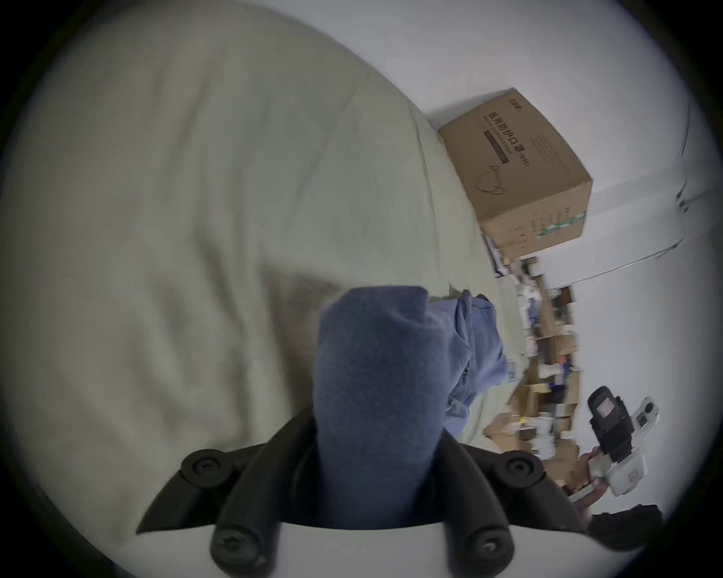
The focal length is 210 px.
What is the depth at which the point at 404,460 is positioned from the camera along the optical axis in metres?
0.055

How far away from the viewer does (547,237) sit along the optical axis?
0.660 m

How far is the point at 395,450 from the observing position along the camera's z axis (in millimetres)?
57
